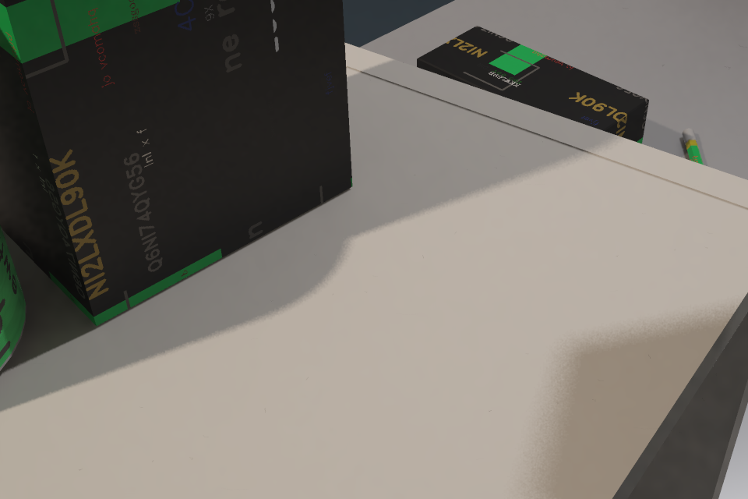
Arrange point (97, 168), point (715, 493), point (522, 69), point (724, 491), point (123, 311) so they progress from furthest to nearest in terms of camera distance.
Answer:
point (522, 69)
point (724, 491)
point (715, 493)
point (123, 311)
point (97, 168)

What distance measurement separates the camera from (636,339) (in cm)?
27.9

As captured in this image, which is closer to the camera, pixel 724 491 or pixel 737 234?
pixel 737 234

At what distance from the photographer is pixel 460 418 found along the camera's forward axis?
26.0cm

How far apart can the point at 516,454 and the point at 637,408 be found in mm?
34

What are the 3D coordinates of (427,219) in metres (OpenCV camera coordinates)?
(0.016, -0.009, 0.321)

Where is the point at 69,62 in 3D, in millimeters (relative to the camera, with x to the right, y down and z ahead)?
(-71, -43, 242)

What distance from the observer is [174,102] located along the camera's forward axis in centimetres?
26.9

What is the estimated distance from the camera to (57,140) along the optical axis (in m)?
0.250

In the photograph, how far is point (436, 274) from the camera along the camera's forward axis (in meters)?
0.301

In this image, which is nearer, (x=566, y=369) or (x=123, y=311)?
(x=566, y=369)

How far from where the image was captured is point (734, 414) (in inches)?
14.57

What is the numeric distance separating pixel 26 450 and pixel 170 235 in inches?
2.72

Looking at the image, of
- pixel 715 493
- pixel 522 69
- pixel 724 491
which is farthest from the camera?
pixel 522 69

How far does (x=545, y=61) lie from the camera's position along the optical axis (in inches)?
26.57

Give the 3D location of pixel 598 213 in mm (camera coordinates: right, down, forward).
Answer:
(69, -11, 320)

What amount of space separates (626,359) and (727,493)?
0.250 metres

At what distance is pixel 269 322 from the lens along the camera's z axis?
28.8cm

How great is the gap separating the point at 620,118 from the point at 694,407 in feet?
0.920

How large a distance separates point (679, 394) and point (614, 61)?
1.839 ft

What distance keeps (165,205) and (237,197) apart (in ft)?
0.080

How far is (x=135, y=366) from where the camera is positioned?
0.910ft
